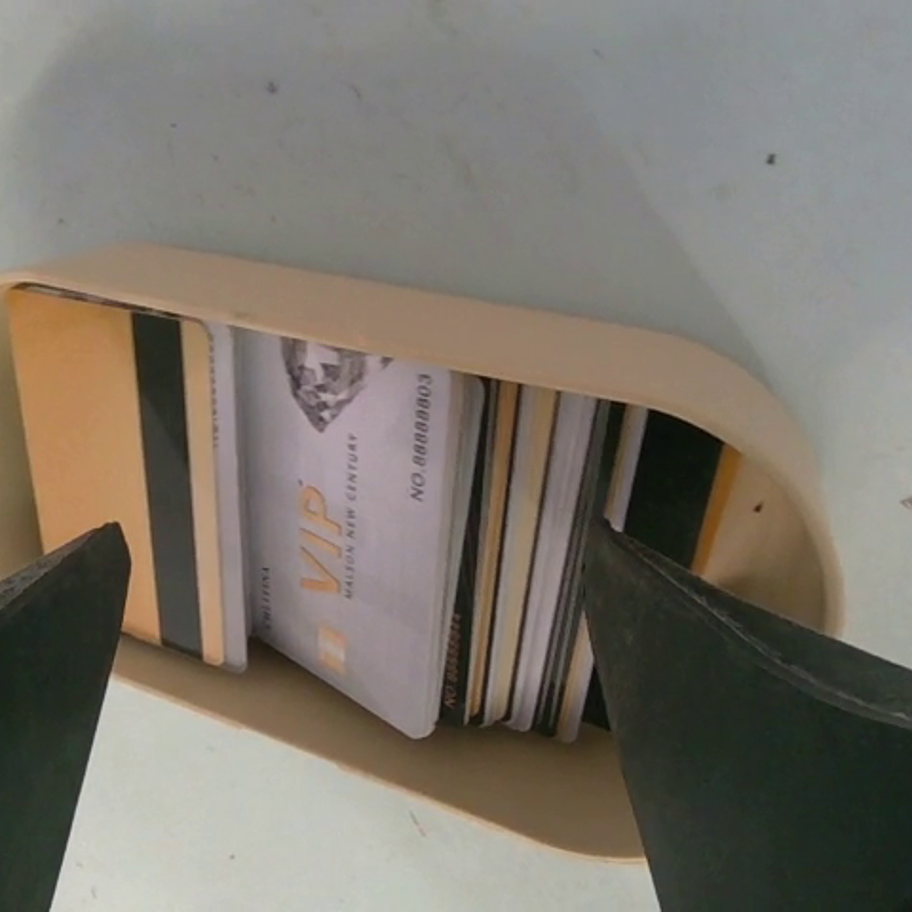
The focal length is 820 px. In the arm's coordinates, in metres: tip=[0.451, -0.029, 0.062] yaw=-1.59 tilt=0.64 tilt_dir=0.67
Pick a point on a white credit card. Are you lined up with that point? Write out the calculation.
White credit card: at (350, 417)
Where the gripper would land if it went straight down: (380, 518)
Gap right in the picture ≈ -0.007 m
Gap up in the picture ≈ 0.020 m
Picture right, in the arm's axes = (cos(yaw), sin(yaw)) = (cos(-1.59), sin(-1.59)) = (-0.019, -1.000)
Picture up, in the arm's axes = (-sin(yaw), cos(yaw)) = (1.000, -0.019)
Move = gap right × picture right + gap up × picture up = -0.007 × (-0.019, -1.000) + 0.020 × (1.000, -0.019) = (0.020, 0.007) m
New position = tip + move = (0.451, -0.029) + (0.020, 0.007) = (0.471, -0.022) m
Distance to move = √(0.020² + 0.007²) = 0.021 m
Lined up (within 0.02 m)? 0.021 ≥ 0.02, so no
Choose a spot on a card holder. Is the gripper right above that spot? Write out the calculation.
Card holder: at (534, 787)
Where the gripper would land if it went straight down: (380, 518)
Gap right in the picture ≈ 0.035 m
Gap up in the picture ≈ -0.058 m
Picture right, in the arm's axes = (cos(yaw), sin(yaw)) = (cos(-1.59), sin(-1.59)) = (-0.019, -1.000)
Picture up, in the arm's axes = (-sin(yaw), cos(yaw)) = (1.000, -0.019)
Move = gap right × picture right + gap up × picture up = 0.035 × (-0.019, -1.000) + (-0.058) × (1.000, -0.019) = (-0.059, -0.034) m
New position = tip + move = (0.451, -0.029) + (-0.059, -0.034) = (0.392, -0.063) m
Distance to move = √((-0.059)² + (-0.034)²) = 0.068 m
Lined up (within 0.02 m)? 0.068 ≥ 0.02, so no
